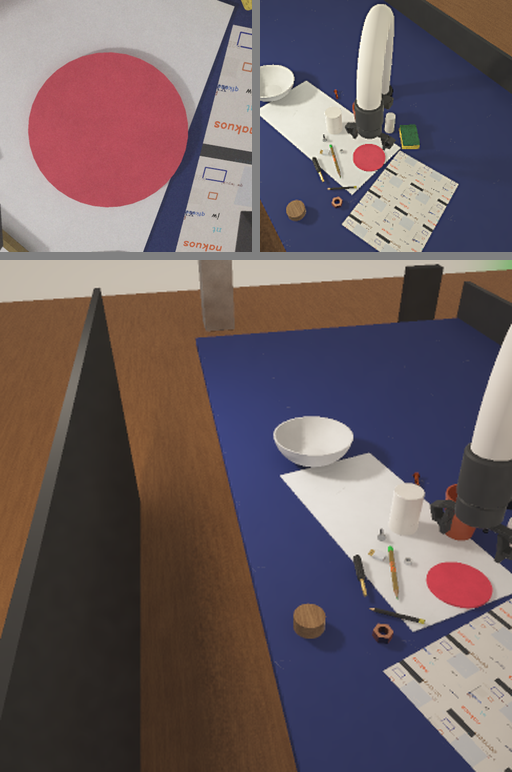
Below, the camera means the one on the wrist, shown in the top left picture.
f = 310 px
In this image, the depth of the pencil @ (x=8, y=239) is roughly 207 millimetres.
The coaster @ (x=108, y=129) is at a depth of 195 millimetres.
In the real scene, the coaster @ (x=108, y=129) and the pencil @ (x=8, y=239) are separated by 102 millimetres, point to point.
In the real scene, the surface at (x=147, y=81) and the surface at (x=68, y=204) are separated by 100 millimetres, point to point.
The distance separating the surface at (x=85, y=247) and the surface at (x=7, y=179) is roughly 73 millimetres.
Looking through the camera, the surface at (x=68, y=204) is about 210 millimetres away.
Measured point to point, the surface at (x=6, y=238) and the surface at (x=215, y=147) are 155 millimetres apart.
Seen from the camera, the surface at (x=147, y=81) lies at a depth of 190 millimetres.
